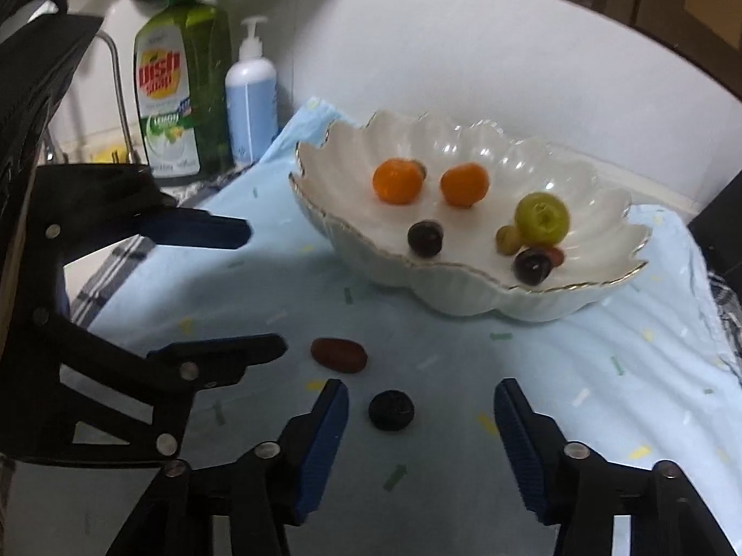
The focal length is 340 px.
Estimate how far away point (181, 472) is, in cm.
5.9
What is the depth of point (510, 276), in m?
0.245
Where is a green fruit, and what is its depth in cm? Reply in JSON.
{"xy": [541, 216], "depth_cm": 25.1}
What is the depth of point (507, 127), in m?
0.359
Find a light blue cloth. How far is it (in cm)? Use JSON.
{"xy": [638, 376], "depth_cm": 19.8}
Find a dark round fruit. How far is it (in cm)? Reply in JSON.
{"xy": [390, 410], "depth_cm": 15.7}
